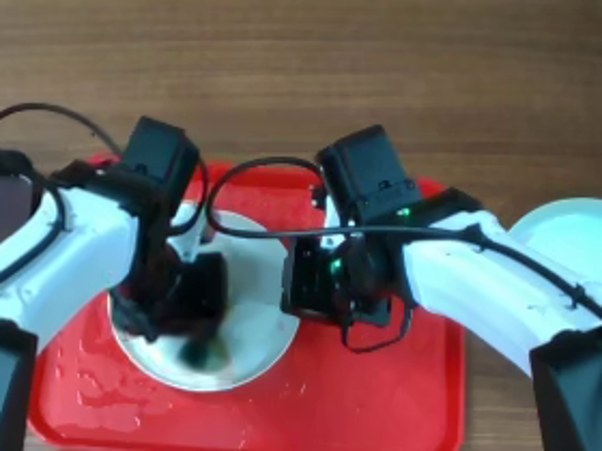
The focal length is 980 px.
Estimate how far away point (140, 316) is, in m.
0.844
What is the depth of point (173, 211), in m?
0.774
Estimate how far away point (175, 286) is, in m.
0.801
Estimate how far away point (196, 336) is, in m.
0.848
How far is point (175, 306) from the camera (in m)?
0.817
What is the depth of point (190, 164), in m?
0.780
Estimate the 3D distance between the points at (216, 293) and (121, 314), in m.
0.088
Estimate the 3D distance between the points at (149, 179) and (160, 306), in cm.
11.3
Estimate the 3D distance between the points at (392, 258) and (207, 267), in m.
0.202
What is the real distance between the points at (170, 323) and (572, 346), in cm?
40.6
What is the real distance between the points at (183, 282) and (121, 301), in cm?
7.3
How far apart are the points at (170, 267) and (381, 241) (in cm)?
18.1
